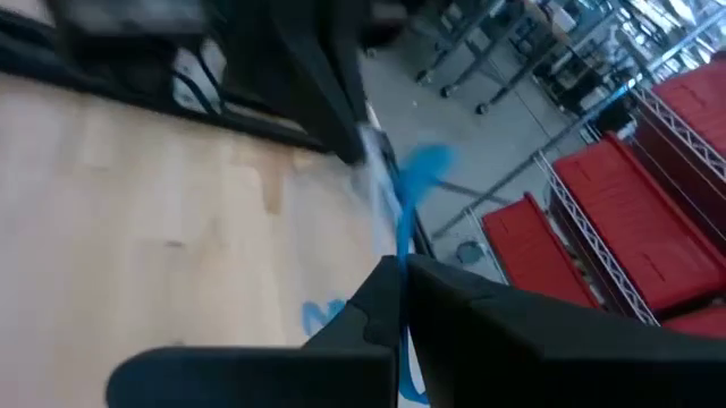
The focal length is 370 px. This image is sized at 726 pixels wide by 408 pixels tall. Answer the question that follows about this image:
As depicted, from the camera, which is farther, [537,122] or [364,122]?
[537,122]

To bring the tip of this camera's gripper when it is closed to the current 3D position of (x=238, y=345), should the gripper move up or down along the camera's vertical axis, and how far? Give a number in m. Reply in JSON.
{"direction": "down", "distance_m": 0.104}

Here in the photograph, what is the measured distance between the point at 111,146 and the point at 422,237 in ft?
1.319

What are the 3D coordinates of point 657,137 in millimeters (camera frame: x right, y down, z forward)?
(851, -199, 1059)

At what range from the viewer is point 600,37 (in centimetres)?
336.6

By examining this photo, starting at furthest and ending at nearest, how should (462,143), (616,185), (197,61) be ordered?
(462,143)
(616,185)
(197,61)

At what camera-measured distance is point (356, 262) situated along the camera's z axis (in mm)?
465

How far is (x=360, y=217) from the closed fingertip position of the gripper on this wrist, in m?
0.412

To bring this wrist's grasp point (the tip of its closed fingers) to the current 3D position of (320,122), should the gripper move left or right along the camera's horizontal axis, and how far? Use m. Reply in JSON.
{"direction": "left", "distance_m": 0.031}

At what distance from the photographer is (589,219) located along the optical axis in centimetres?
112.4

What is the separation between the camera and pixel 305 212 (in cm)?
46.5

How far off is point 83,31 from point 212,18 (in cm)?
4.6

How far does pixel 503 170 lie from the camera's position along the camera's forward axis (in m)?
3.074

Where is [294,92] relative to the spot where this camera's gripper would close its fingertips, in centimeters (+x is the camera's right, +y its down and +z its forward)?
(-4.3, -7.0, 5.8)

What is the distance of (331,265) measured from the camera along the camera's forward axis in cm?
43.7

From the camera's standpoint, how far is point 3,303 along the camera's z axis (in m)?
0.249

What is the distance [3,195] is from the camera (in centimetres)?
28.5

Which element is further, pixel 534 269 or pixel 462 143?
pixel 462 143

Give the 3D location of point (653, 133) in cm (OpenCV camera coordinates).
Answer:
(84.5, -21.4, 106.4)

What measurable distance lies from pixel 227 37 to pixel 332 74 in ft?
0.153

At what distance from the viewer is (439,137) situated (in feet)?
8.883

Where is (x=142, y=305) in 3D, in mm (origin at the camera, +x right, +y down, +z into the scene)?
(-180, 81, 296)

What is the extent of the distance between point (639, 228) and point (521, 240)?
0.375m

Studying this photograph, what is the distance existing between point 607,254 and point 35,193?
124.7 centimetres

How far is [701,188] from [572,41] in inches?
115.85

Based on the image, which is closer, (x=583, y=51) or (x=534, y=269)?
(x=534, y=269)

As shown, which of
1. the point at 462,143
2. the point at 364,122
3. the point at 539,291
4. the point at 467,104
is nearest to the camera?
the point at 364,122
